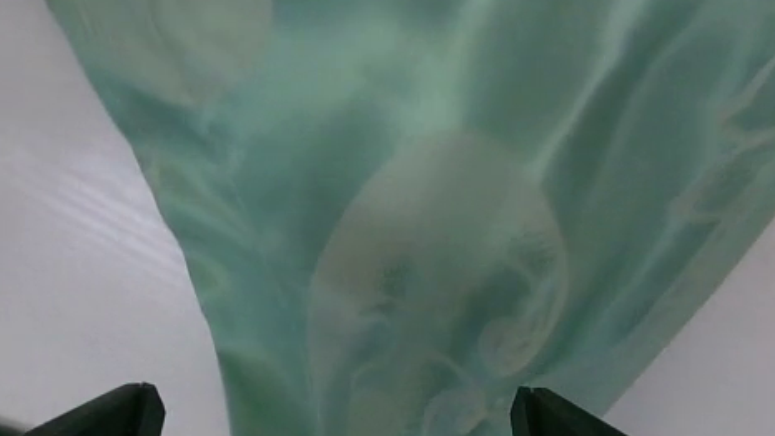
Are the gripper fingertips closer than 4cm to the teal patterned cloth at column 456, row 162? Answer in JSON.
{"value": false}
